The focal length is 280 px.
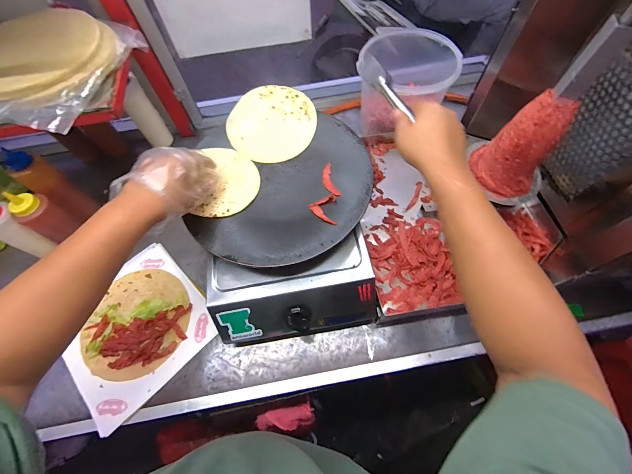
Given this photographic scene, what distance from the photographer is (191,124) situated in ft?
2.588

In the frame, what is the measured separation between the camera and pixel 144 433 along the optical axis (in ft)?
4.740

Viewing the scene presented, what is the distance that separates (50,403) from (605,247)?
3.196 ft

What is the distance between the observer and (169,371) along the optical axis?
1.694ft

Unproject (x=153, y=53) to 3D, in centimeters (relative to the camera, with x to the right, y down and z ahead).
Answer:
(-35.7, -40.3, 62.6)

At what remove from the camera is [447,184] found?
33.3 cm

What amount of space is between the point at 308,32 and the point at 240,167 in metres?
0.363

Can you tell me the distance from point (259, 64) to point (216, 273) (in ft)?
7.006

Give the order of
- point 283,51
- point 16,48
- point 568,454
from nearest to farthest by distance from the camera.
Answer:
point 568,454, point 16,48, point 283,51

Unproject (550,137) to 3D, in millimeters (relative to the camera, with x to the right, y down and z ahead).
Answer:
(322, -136, 391)

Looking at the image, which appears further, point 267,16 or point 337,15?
point 337,15

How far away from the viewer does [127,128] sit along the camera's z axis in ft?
2.601

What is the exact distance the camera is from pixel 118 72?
475mm

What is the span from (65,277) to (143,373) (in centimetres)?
28.5

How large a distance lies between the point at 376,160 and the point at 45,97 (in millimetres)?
593

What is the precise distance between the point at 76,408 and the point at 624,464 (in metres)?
0.721

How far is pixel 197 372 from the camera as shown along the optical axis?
20.49 inches

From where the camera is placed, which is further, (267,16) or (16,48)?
(267,16)

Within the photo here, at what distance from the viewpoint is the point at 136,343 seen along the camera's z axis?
21.04 inches

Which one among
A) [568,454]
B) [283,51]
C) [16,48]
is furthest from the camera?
[283,51]

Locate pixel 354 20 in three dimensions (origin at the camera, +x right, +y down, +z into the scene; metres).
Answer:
(0.240, -1.342, 1.769)

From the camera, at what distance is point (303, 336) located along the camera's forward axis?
0.541 meters

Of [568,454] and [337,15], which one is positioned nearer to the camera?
[568,454]
